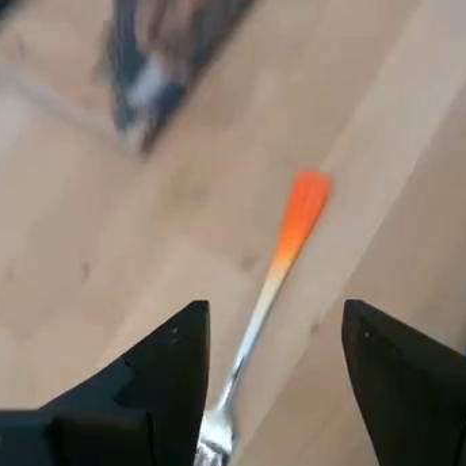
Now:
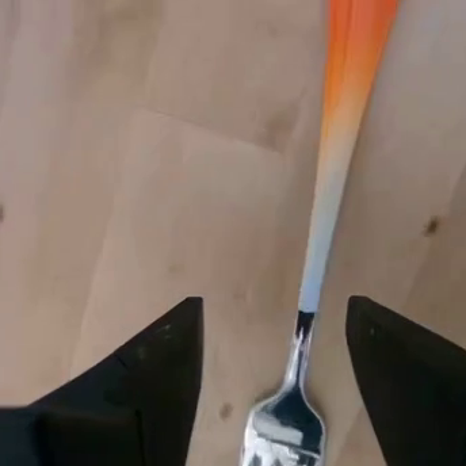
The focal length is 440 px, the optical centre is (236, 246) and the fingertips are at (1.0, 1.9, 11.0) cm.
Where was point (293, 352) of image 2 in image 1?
[227, 386]
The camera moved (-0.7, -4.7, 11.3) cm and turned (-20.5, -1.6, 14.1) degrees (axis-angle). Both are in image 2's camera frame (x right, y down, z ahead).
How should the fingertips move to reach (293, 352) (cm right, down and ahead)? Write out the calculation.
Same point in image 1: (227, 386)
Lens distortion: small
Without the rotation = (227, 386) rotated by (20.5, 1.6, -14.1) degrees = (253, 222)
Shift in y = 222 - 352 = -130 px
Pixels from centre = 222 - 246 = -24 px
Depth = (focal length × move down - pixels from centre × move ahead) / shift = (440 × (-4.7) - (-24) × 11.3) / (-130) = (-2068 - (-271.2)) / (-130) = -1796.8 / (-130) = 13.8 cm
Right of the camera = (x - centre x) × depth / focal length = (293 - 236) × 13.8 / 440 = 1.8 cm
Down from the camera = (y - centre y) × depth / focal length = (352 - 246) × 13.8 / 440 = 3.3 cm
Offset = (right, down, depth) - fingertips = (1.8, 3.3, 13.8) - (1.0, 1.9, 11.0) = (0.8, 1.4, 2.8) cm
Would the fingertips close on that exact spot? no
